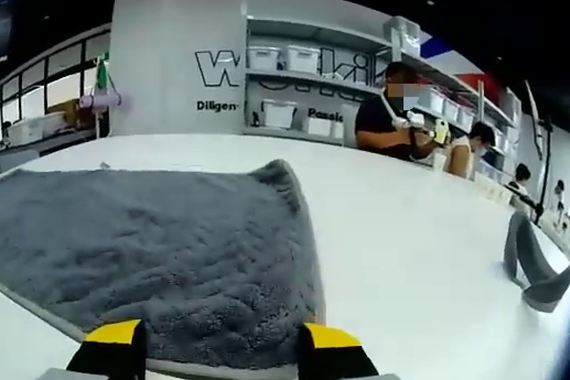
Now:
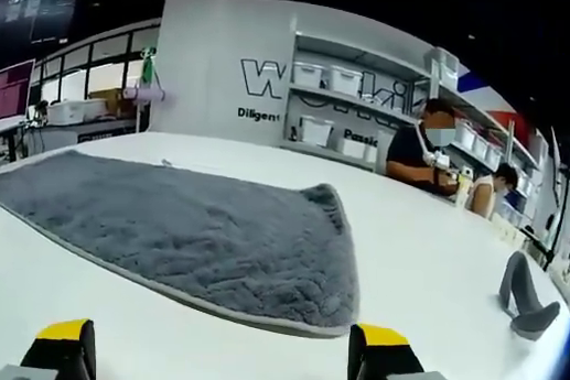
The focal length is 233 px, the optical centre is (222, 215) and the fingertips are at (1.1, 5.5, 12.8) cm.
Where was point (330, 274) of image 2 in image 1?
[273, 283]
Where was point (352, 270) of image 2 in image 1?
[311, 269]
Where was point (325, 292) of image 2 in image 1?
[262, 314]
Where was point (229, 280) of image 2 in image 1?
[129, 304]
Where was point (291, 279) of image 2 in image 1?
[214, 296]
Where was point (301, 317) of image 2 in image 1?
[220, 360]
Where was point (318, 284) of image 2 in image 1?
[249, 304]
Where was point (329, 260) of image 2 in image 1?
[274, 260]
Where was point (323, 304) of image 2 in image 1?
[259, 333]
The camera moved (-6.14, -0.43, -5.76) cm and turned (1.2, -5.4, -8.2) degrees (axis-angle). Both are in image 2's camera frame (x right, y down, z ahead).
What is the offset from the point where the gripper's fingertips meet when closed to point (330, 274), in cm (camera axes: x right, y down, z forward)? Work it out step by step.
In image 1: (273, 283)
Lens distortion: too large to triangulate
Depth by eye ~ 19.7 cm
Right of the camera ~ 10.1 cm
Down from the camera ~ 5.6 cm
Offset = (right, down, depth) - fingertips = (10.1, 5.6, 19.7) - (1.1, 5.5, 12.8) = (9.0, 0.1, 6.9) cm
Between the fingers? no
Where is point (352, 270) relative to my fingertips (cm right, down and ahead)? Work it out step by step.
In image 1: (311, 269)
Lens distortion: too large to triangulate
Depth by eye ~ 20.9 cm
Right of the camera ~ 13.4 cm
Down from the camera ~ 5.7 cm
Offset = (right, down, depth) - fingertips = (13.4, 5.7, 20.9) - (1.1, 5.5, 12.8) = (12.3, 0.2, 8.1) cm
Between the fingers? no
